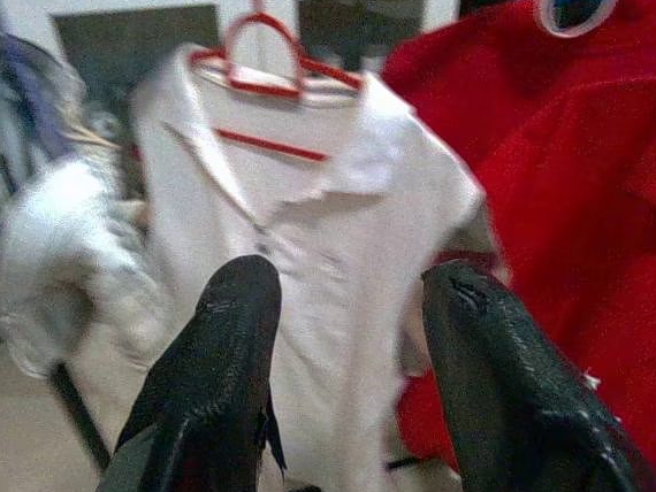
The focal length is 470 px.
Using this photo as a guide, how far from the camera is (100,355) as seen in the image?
382mm

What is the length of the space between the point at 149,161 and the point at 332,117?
209mm

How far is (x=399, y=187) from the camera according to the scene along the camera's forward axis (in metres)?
0.35

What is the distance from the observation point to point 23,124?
37.3 centimetres

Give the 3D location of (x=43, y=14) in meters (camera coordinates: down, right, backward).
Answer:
(-0.314, -0.386, -0.622)

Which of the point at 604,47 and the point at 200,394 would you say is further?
the point at 604,47

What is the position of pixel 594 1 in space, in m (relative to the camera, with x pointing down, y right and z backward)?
(-0.208, 0.227, -0.404)

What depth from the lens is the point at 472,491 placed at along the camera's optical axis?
76 millimetres

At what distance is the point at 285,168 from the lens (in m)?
0.40

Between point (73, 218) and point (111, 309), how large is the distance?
71 millimetres

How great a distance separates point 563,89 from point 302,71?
10.18 inches

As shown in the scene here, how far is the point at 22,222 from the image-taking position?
25.6 centimetres

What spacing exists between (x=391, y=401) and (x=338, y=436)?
9.5 cm

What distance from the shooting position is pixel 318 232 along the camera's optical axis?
40.7 centimetres

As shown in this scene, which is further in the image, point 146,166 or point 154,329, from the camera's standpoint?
point 146,166

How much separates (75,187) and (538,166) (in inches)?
16.45

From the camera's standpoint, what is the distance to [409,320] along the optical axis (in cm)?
40.1

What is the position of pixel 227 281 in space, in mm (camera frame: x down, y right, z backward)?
(7, -19, -87)

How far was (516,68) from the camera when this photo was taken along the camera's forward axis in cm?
46.0

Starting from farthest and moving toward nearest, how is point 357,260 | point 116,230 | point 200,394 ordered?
point 357,260, point 116,230, point 200,394

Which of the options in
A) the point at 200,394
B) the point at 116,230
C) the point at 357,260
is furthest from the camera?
the point at 357,260

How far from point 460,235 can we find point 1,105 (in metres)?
0.38
